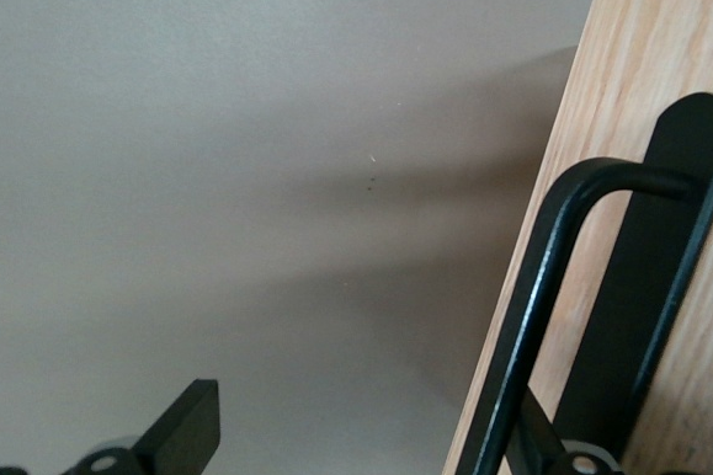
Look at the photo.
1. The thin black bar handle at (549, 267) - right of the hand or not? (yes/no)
yes
